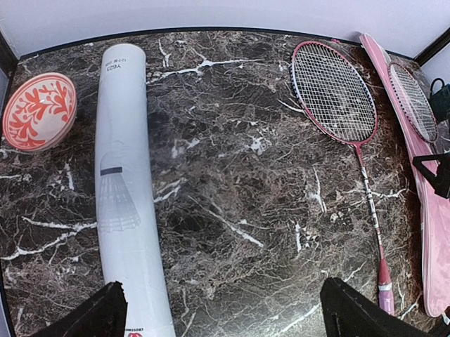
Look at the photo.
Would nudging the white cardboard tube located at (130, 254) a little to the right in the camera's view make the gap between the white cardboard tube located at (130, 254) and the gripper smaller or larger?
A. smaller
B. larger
A
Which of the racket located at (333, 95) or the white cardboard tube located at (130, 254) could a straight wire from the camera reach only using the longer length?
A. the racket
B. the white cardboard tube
A
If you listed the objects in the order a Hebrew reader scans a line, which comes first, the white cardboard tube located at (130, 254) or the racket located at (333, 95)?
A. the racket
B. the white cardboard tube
A
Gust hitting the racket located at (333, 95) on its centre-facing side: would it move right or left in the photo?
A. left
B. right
B
